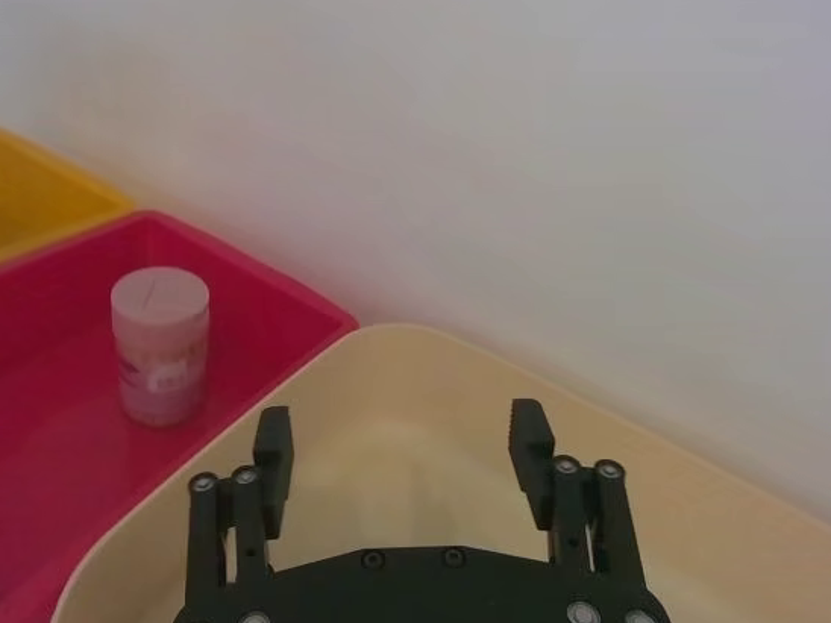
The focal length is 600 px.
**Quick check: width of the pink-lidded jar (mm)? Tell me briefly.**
Somewhere near 45 millimetres.

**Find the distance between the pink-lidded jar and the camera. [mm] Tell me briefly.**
Approximately 309 millimetres.

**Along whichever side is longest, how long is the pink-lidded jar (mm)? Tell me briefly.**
Around 89 millimetres long.

